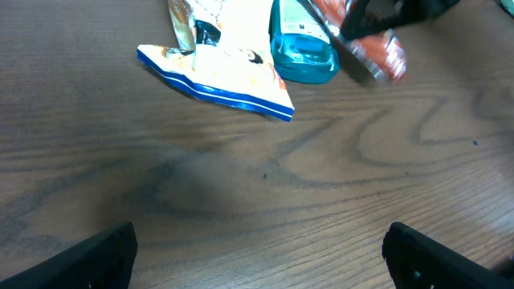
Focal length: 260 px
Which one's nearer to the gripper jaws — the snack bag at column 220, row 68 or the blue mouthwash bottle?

snack bag

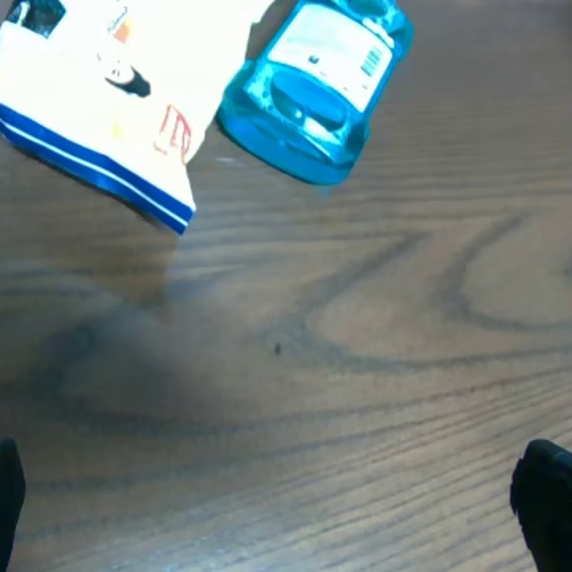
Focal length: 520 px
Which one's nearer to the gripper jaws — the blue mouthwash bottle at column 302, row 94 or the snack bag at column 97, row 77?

snack bag

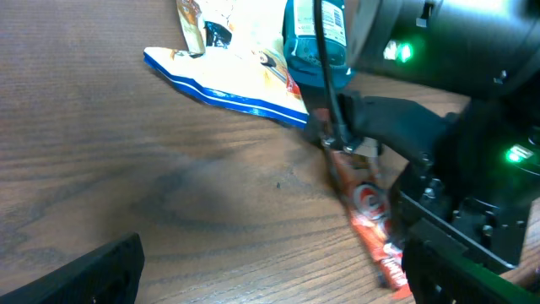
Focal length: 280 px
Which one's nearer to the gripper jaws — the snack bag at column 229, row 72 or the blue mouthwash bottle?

snack bag

